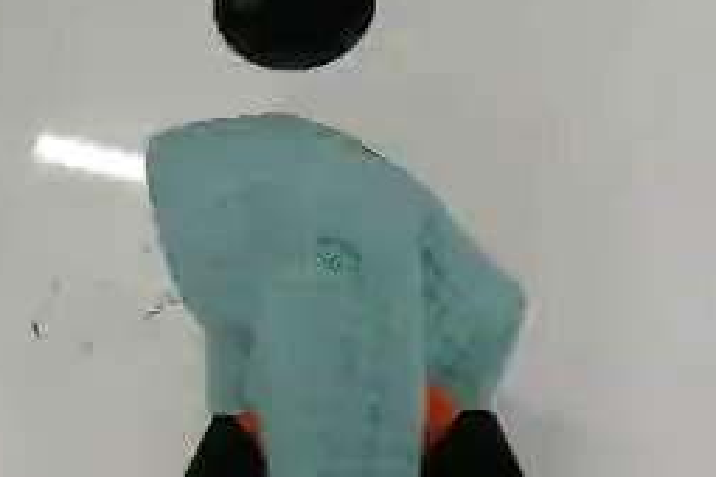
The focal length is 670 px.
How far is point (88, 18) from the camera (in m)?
0.371
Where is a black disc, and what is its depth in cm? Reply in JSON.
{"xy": [296, 1], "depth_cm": 36.8}
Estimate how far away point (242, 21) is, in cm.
36.6
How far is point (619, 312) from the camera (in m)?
0.310
